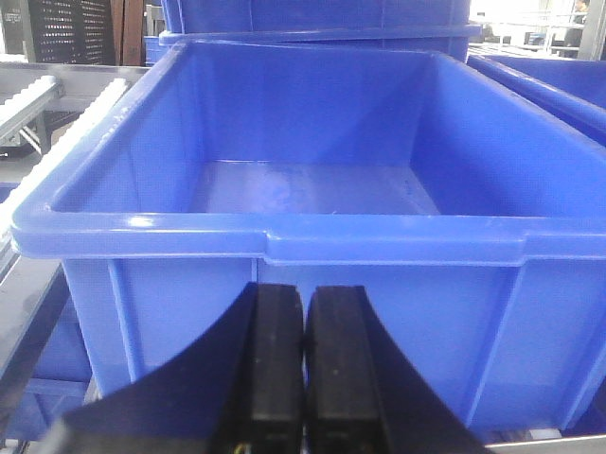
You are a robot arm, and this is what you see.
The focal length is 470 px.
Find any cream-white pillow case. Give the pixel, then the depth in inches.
Not in view.
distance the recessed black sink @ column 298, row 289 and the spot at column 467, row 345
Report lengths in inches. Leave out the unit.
Not visible.
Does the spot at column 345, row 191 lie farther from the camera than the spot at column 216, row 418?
Yes.
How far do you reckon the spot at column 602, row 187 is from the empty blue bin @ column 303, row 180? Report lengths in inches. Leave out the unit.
15.3
